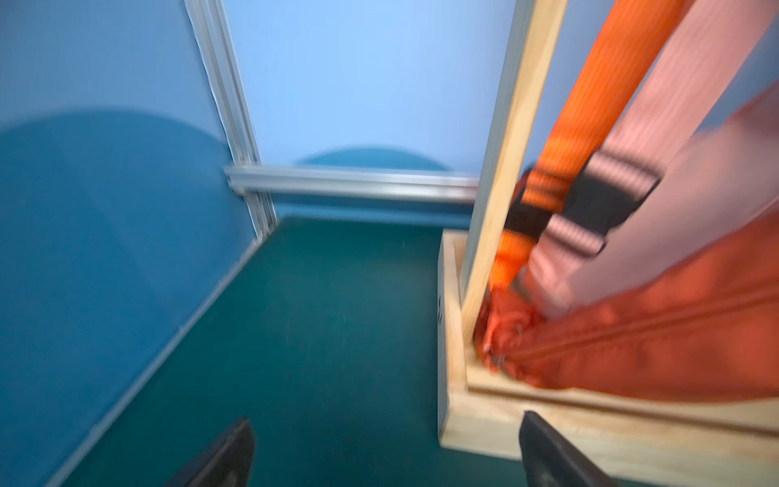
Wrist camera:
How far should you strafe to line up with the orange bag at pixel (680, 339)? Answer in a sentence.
Relative to the jaws, the side-to-side position of the orange bag at pixel (680, 339) is 0.139 m right.
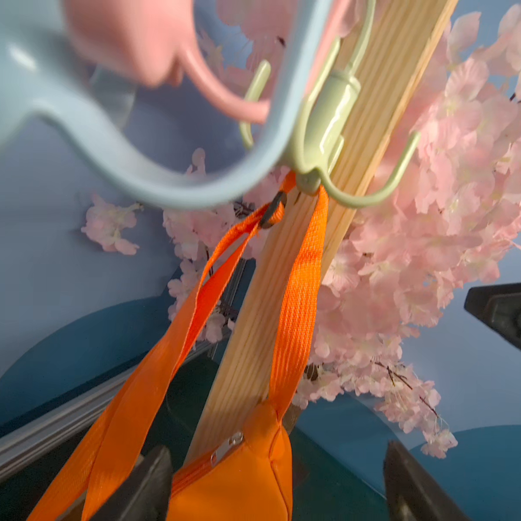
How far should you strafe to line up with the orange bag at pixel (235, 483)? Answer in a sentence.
Relative to the jaws, the side-to-side position of the orange bag at pixel (235, 483) is 0.035 m left.
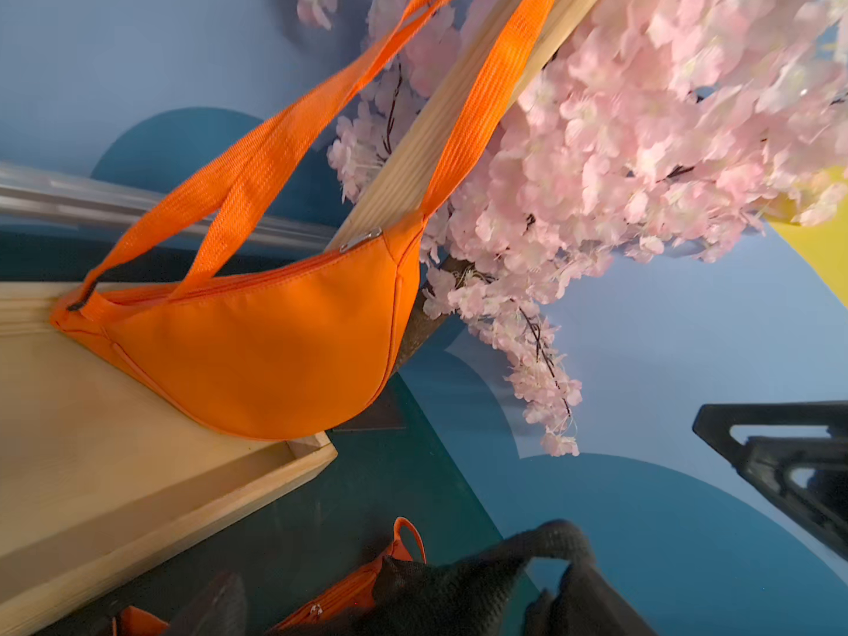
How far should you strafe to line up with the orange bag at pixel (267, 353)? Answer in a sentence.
Relative to the jaws, the side-to-side position of the orange bag at pixel (267, 353) is 0.119 m left.
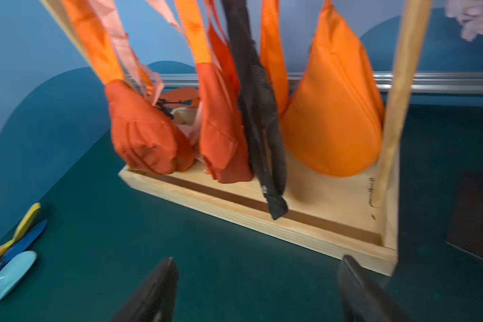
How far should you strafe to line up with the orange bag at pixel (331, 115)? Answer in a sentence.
Relative to the jaws, the side-to-side position of the orange bag at pixel (331, 115) is 0.109 m right.
